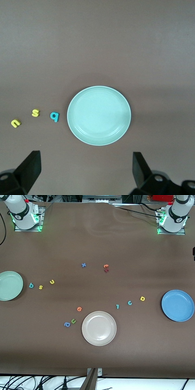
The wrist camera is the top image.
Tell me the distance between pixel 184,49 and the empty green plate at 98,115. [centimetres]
It's about 32.9 centimetres.
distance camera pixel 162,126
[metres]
0.525 metres.
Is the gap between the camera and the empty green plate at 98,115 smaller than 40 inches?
yes
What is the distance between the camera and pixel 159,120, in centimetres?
Somewhere near 52.0 centimetres.
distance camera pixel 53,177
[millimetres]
I'd estimate 572 millimetres.
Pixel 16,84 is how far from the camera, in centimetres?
About 48.6 centimetres.
